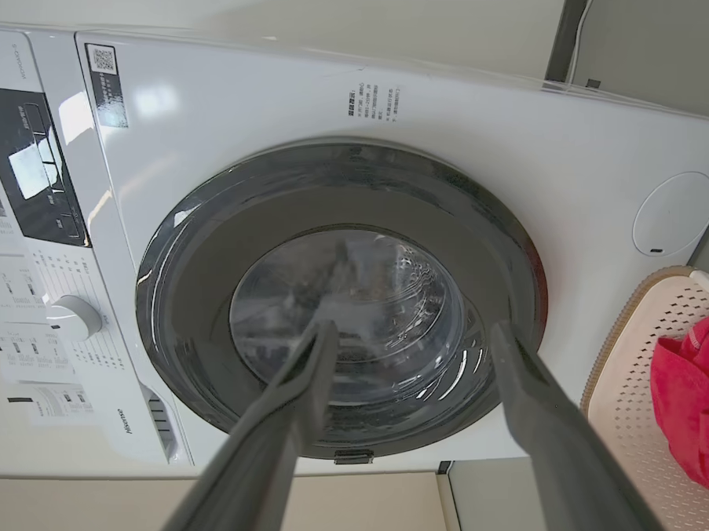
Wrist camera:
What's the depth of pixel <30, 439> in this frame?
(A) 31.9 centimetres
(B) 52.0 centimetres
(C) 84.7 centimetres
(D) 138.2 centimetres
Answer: D
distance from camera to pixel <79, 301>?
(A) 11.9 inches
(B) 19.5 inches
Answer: B
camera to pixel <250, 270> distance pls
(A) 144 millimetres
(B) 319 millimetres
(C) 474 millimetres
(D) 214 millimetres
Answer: C
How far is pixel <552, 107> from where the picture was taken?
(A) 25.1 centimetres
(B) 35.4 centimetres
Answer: B
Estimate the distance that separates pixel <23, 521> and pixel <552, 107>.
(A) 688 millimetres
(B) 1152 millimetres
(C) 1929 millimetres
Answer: C
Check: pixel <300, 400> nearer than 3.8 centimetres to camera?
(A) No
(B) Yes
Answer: A
